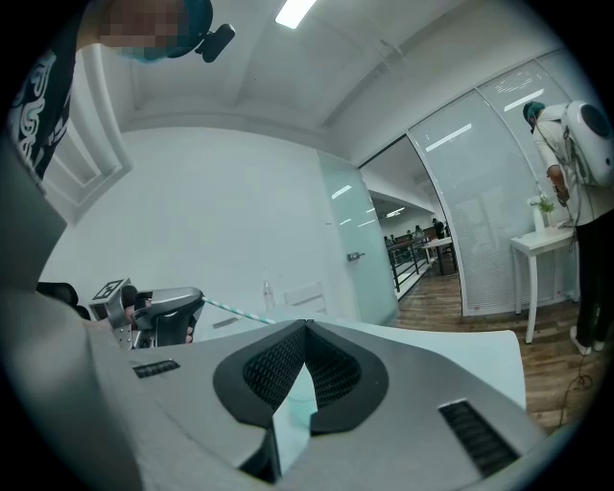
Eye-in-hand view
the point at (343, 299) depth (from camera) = 1.34 m
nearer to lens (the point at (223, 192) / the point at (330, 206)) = the point at (223, 192)
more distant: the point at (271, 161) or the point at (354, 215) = the point at (354, 215)
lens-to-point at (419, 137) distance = 1.23 m
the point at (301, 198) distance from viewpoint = 1.38 m
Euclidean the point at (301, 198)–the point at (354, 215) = 0.68 m
